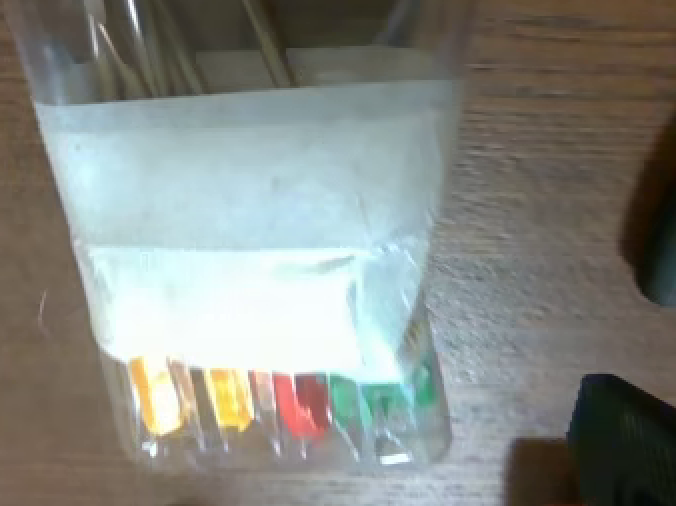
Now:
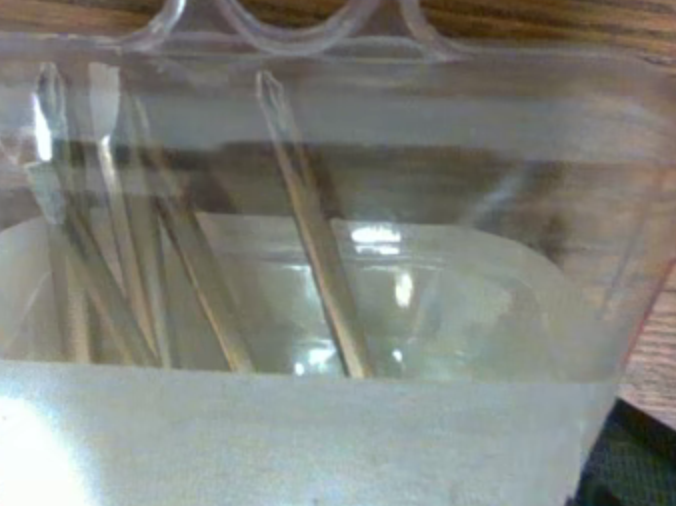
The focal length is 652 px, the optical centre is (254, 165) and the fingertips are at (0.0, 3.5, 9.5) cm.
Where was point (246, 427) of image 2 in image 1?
[224, 130]
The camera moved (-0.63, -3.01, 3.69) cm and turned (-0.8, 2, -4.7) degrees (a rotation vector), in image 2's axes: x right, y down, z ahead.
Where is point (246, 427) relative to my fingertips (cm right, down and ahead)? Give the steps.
Same point in image 1: (224, 130)
Lens distortion: small
Without the rotation = (224, 130) rotated by (0.8, -2, 4.7) degrees = (204, 118)
Shift in y = 118 - 427 = -309 px
Pixels from centre = 118 - 165 = -47 px
Depth = (focal length × move down - pixels from centre × move ahead) / shift = (652 × (-3.01) - (-47) × 3.69) / (-309) = (-1962.52 - (-173.43)) / (-309) = -1789.09 / (-309) = 5.8 cm
Right of the camera = (x - centre x) × depth / focal length = (246 - 254) × 5.8 / 652 = -0.1 cm
Down from the camera = (y - centre y) × depth / focal length = (427 - 165) × 5.8 / 652 = 2.3 cm
From the fingertips = (right, down, depth) - fingertips = (-0.1, 2.3, 5.8) - (0.0, 3.5, 9.5) = (-0.1, -1.2, -3.7) cm
If I closed now, would that point be between the fingertips? no
